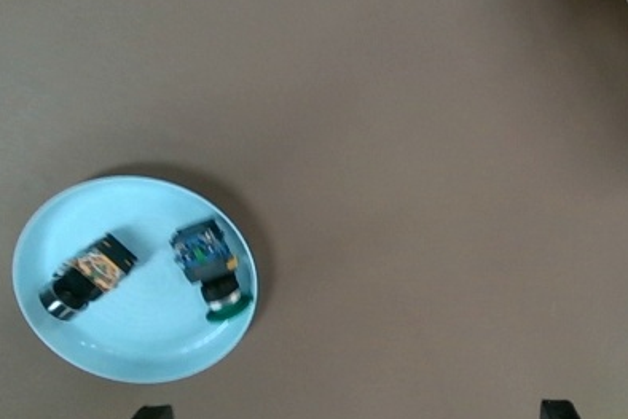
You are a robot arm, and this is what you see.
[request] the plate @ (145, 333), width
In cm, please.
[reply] 19.0 centimeters
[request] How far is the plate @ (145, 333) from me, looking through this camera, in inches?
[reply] 21.0 inches
